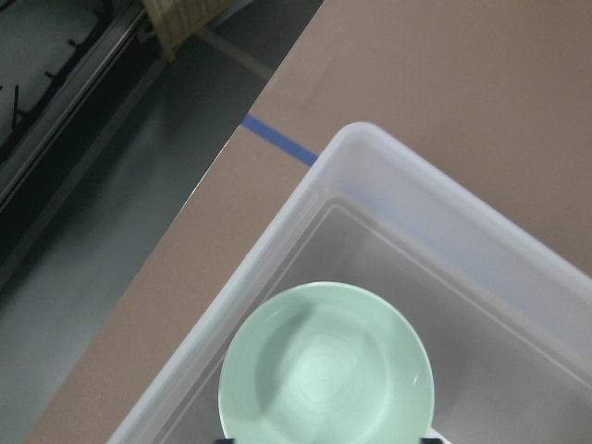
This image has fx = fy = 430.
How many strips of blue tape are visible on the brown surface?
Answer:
One strip
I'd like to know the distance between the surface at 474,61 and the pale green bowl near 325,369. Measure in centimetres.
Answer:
27.2
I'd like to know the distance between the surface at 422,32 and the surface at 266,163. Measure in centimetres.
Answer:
17.2
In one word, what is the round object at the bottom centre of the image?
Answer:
Bowl
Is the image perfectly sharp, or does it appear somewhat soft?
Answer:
Somewhat soft
